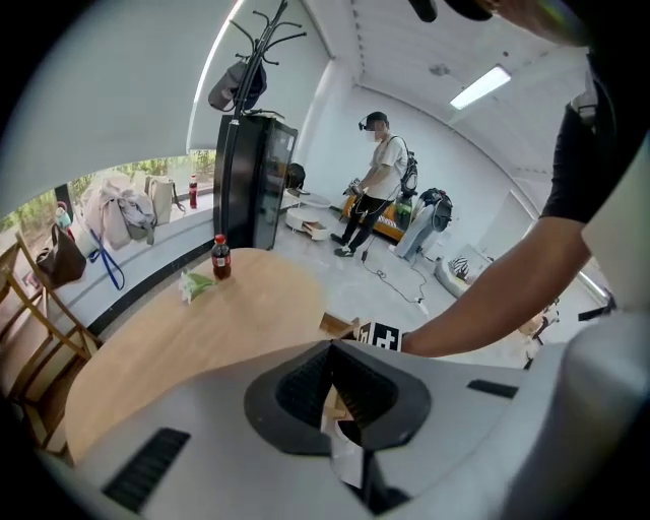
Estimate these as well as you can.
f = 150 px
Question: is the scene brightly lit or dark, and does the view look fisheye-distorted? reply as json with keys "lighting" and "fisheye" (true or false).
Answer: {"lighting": "bright", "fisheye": true}

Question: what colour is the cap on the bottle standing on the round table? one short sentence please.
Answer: the bottle's cap is red.

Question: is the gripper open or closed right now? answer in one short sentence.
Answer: the gripper looks open, with a gap between its two fingers.

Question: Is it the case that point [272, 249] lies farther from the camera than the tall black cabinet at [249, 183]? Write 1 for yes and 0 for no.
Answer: 1

